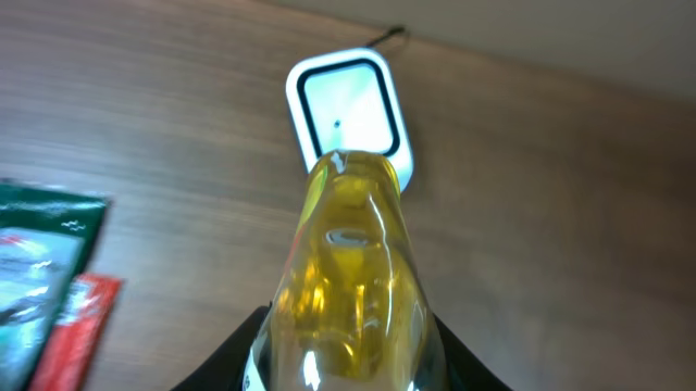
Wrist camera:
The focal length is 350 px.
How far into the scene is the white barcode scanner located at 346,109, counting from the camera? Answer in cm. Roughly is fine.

Close to 29 cm.

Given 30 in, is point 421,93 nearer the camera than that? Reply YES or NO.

YES.

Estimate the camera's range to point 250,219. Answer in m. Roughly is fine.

Maybe 0.33 m.

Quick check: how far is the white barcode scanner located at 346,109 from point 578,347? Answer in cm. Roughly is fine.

About 32 cm, straight-line.

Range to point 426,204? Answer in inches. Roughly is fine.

Roughly 14 in.

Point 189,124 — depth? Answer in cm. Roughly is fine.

The camera is 35 cm from point 189,124.

